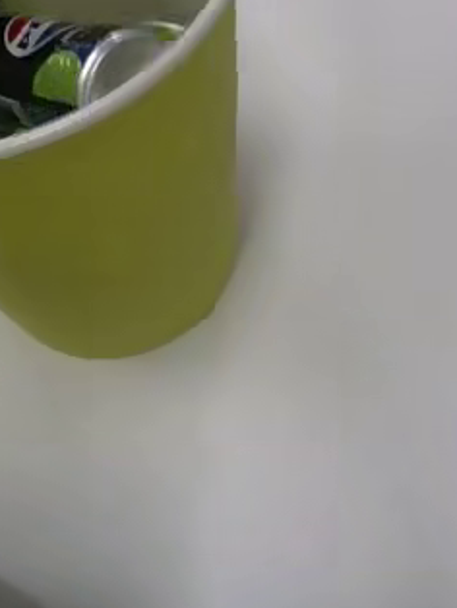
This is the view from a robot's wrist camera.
**Give me the direct distance from the surface at (204,324) to the surface at (103,481).
a. 4.0 in
b. 2.6 in**
a. 4.0 in

**How do the green bin at (88,235) and the surface at (93,376) compare, which is closer to the camera?
a. the green bin at (88,235)
b. the surface at (93,376)**
a. the green bin at (88,235)

**Figure out the depth difference between the surface at (326,171) and the closer surface at (227,128)
a. 6.2 in
b. 4.3 in**
a. 6.2 in

